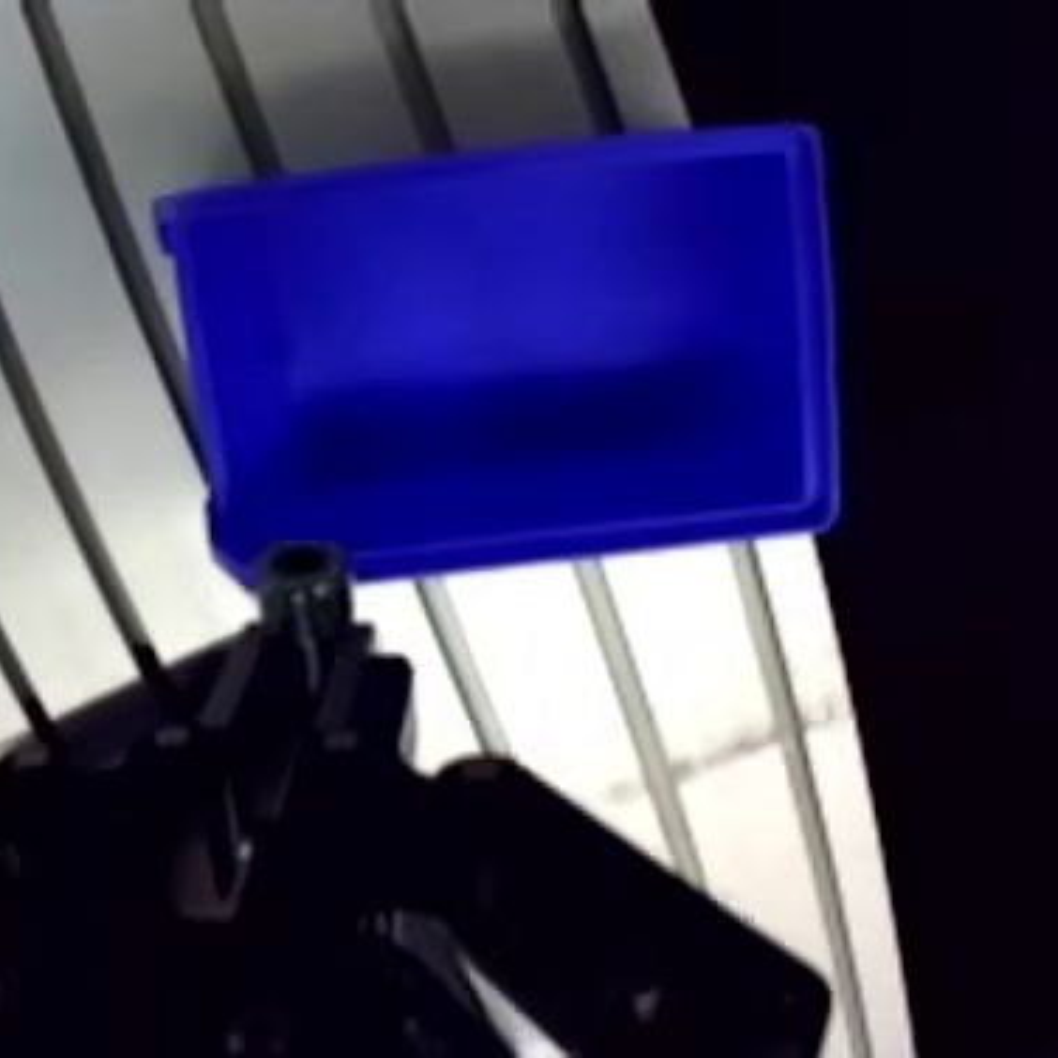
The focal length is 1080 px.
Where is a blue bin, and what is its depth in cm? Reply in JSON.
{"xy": [510, 339], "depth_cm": 32.2}
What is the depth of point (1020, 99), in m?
1.175
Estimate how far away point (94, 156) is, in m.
0.301
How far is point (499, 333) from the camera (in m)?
0.321
